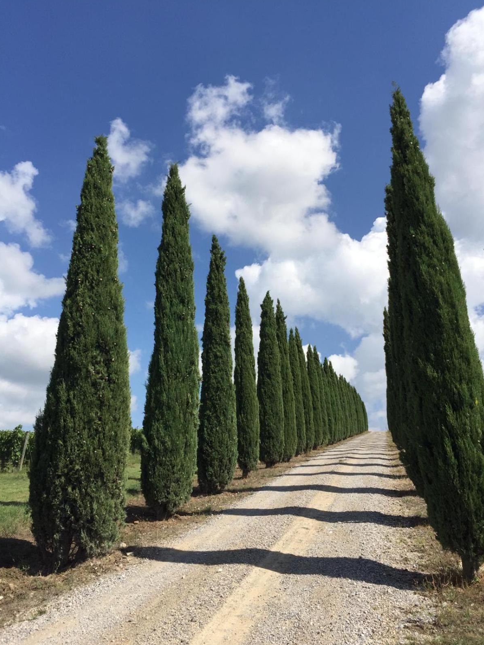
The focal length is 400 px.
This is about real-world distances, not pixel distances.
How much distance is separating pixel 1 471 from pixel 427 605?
2487 centimetres

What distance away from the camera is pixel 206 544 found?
23.7 ft

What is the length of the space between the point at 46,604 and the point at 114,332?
407 cm

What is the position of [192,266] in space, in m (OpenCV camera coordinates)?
(-1.40, -1.59, 11.29)

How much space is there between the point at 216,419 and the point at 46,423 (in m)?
6.98

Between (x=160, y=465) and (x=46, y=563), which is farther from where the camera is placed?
(x=160, y=465)

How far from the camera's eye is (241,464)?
1622cm

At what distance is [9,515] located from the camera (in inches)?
347

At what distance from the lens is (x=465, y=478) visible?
16.4 ft

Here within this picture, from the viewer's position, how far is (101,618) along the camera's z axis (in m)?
4.48

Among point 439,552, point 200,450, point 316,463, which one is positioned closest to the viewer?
point 439,552

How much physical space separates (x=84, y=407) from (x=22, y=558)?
2642 mm

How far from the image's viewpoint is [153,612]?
4.54 meters

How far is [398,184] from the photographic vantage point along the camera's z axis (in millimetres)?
6487

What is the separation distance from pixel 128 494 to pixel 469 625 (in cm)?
1014

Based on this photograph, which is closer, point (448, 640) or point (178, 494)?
point (448, 640)

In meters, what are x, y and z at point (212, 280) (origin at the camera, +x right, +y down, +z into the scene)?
(-1.12, -1.59, 14.93)

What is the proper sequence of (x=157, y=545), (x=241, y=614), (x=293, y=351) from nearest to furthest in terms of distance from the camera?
(x=241, y=614)
(x=157, y=545)
(x=293, y=351)

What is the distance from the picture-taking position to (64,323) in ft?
23.3

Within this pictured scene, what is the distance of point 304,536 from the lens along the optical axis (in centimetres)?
741

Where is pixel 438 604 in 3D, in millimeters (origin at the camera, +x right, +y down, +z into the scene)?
(2184, 3140, 4406)

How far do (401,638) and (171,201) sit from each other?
1070 centimetres

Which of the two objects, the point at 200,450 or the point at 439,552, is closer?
the point at 439,552
